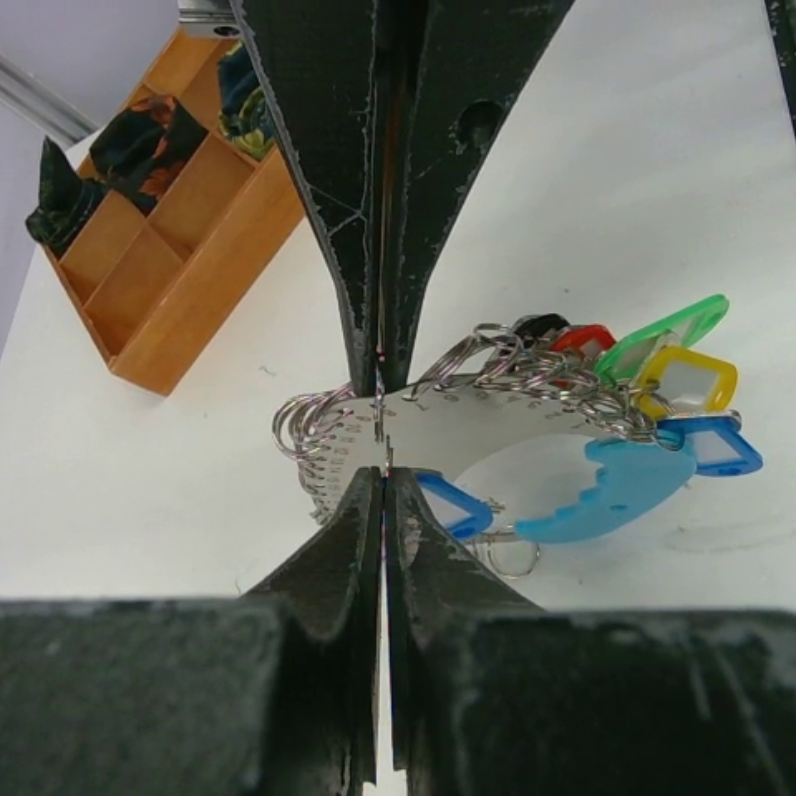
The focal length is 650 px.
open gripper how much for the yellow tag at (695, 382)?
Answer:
About 1.7 centimeters, judging by the image.
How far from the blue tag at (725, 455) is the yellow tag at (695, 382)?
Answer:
Approximately 2.6 centimeters.
